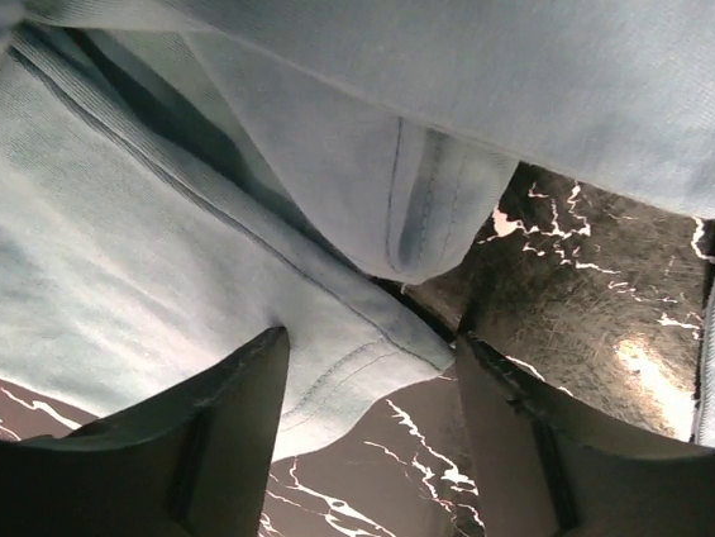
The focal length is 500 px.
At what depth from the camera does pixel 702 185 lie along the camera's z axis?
103mm

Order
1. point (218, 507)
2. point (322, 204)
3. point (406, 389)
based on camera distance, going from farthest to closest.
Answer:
point (406, 389) → point (322, 204) → point (218, 507)

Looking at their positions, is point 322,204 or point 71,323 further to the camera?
point 71,323

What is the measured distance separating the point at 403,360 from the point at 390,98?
0.083m

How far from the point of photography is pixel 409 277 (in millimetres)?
123

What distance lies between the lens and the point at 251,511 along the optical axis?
10.9 centimetres

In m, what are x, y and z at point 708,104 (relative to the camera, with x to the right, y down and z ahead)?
(0.069, -0.032, 0.094)

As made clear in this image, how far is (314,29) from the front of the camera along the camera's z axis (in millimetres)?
93

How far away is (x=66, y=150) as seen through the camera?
12.4cm

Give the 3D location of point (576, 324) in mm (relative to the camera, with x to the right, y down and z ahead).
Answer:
(61, 16, 134)

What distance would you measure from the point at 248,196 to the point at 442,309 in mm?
63

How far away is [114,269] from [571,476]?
5.36 inches

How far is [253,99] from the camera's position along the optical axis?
11.0 cm

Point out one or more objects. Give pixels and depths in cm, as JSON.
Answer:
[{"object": "shirt", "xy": [338, 350], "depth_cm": 15.3}]

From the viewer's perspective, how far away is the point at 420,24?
0.089 meters

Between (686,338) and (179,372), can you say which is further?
(179,372)

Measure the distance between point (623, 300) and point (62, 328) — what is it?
7.06 inches

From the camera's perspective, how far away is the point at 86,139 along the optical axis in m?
0.121
